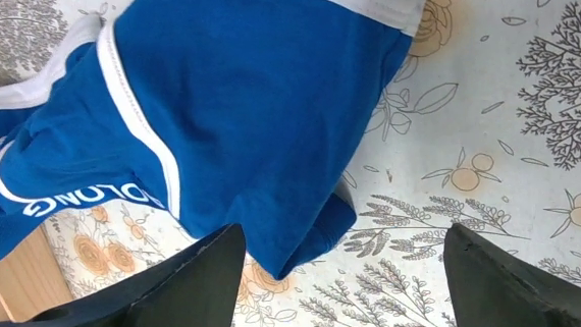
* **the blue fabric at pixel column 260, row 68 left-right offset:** 0.032 m left
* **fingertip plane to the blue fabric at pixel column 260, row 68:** 0.059 m
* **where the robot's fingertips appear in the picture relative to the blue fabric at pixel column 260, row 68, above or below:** below
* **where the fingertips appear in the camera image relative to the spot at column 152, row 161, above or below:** below
